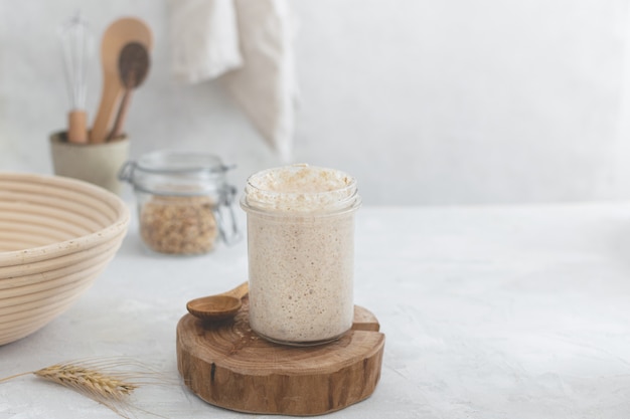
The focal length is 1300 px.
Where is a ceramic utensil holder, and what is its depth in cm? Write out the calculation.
Location: (90, 160)
Edges: (50, 152), (121, 166)
Size in pixels = √((121 - 50)² + (166 - 152)²) = 72 px
True size ≈ 7.8 cm
Distance = focal length · true size / size in pixels = 1300 · 7.8 / 72 = 140.8 cm
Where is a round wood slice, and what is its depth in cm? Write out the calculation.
Location: (278, 366)
Edges: (177, 362), (378, 372)
Size in pixels = √((378 - 177)² + (372 - 362)²) = 201 px
True size ≈ 16.3 cm
Distance = focal length · true size / size in pixels = 1300 · 16.3 / 201 = 105.4 cm
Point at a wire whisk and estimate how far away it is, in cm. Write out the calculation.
Location: (76, 72)
Edges: (75, 13), (77, 142)
Size in pixels = √((77 - 75)² + (142 - 13)²) = 129 px
True size ≈ 15.6 cm
Distance = focal length · true size / size in pixels = 1300 · 15.6 / 129 = 157.2 cm
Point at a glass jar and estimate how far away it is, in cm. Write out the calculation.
Location: (301, 253)
Edges: (301, 165), (301, 344)
Size in pixels = 344 - 165 = 179 px
True size ≈ 14.7 cm
Distance = focal length · true size / size in pixels = 1300 · 14.7 / 179 = 106.8 cm
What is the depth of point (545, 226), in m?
1.457
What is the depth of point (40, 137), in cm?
163.4
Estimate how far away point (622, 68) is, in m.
1.711
